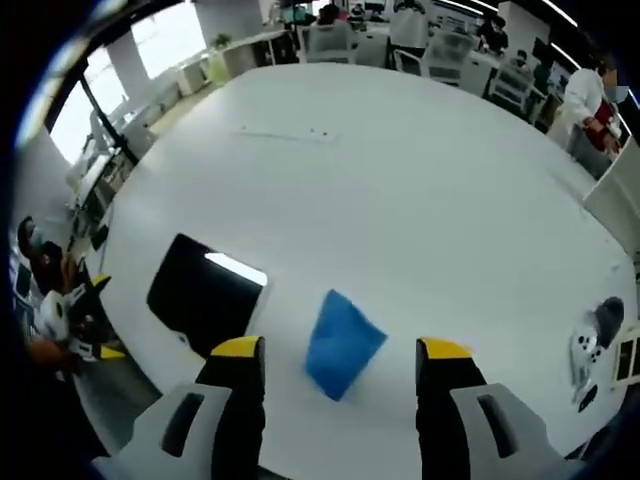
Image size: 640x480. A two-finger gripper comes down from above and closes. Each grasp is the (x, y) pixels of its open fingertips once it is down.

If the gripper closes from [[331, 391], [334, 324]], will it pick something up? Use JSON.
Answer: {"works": false, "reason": "too_narrow"}

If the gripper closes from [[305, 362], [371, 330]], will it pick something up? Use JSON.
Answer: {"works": false, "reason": "finger_hits_object"}

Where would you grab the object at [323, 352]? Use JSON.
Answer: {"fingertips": [[310, 325], [367, 368]]}

